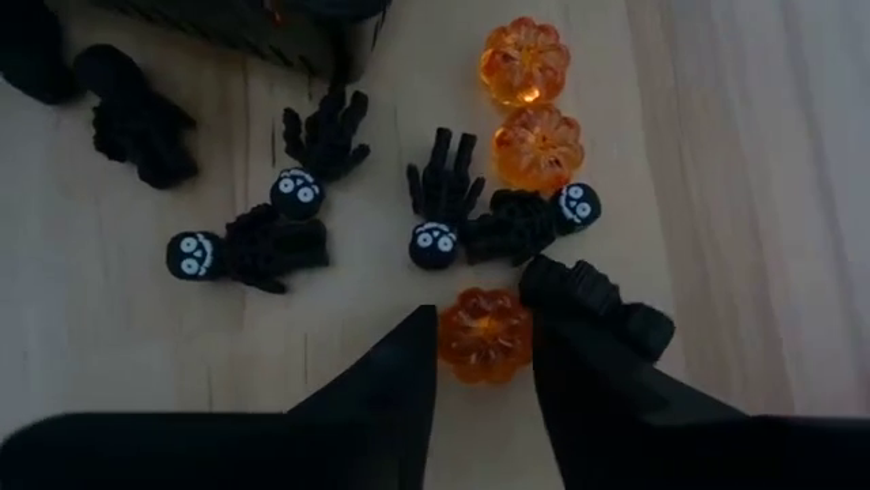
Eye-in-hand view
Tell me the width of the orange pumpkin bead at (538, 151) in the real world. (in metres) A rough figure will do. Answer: 0.02 m or so.
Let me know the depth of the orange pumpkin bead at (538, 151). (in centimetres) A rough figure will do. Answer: Around 11 cm.
